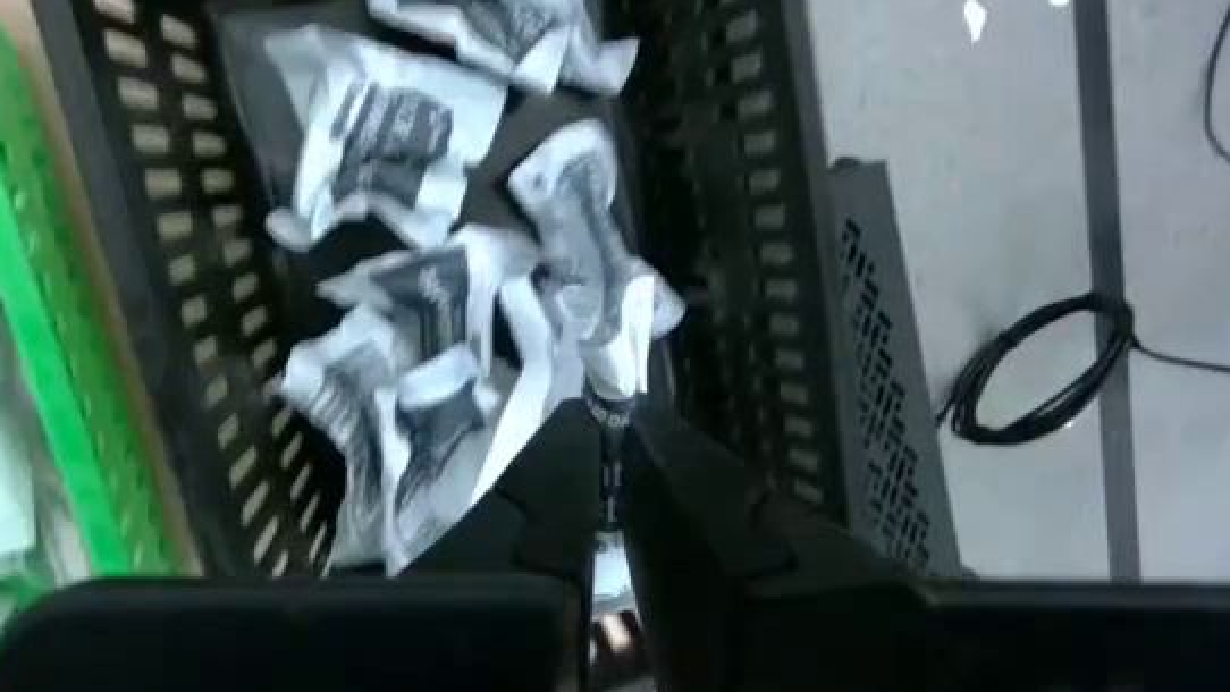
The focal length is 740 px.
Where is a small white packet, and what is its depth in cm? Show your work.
Location: (439, 407)
Edge pixels: (382, 462), (484, 457)
Size in the image = √((484 − 382)² + (462 − 457)²) = 102 px
True size ≈ 2.0 cm
Distance = focal length × true size / size in the image = 740 × 2.0 / 102 = 14.5 cm
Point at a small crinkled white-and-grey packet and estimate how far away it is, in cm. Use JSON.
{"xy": [509, 14], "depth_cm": 14.7}
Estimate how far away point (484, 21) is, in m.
0.146
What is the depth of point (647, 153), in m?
0.165
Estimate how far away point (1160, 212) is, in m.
1.182
